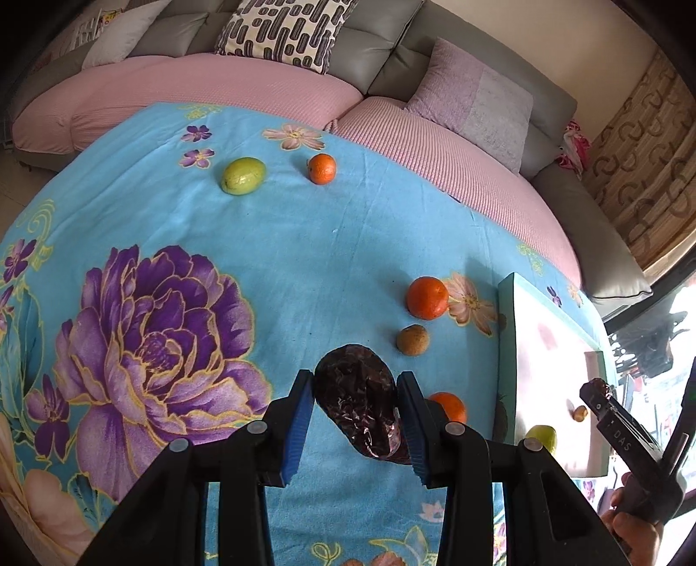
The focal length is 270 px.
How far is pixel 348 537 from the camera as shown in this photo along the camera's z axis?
125mm

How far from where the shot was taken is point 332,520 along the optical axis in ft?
0.424

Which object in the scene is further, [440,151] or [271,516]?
[440,151]

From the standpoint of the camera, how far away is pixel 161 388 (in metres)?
0.132

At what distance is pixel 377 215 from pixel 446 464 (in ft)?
0.879

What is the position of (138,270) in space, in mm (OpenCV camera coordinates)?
(-165, -28, 155)

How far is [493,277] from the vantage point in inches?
12.59

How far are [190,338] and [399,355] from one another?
15.8cm

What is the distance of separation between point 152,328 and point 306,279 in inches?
4.97

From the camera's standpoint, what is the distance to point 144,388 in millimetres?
126

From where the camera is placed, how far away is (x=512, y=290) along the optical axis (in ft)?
0.877

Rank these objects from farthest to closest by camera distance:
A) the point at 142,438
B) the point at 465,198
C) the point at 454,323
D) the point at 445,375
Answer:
1. the point at 465,198
2. the point at 454,323
3. the point at 445,375
4. the point at 142,438

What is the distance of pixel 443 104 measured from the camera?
0.558m

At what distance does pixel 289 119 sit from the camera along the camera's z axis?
330 millimetres

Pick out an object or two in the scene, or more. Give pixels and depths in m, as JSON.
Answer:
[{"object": "green fruit", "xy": [243, 175], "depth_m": 0.217}, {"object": "dark wrinkled date", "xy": [358, 405], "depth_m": 0.104}, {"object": "small brown fruit", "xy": [412, 340], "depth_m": 0.201}, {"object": "small orange", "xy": [322, 169], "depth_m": 0.263}, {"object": "blue floral cloth", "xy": [304, 261], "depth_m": 0.221}, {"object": "large orange", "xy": [428, 297], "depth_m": 0.221}]

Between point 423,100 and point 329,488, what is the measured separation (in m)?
0.841

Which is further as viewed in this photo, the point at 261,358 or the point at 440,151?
the point at 440,151

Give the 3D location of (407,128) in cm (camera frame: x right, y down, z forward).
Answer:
(12.3, -40.2, 49.6)
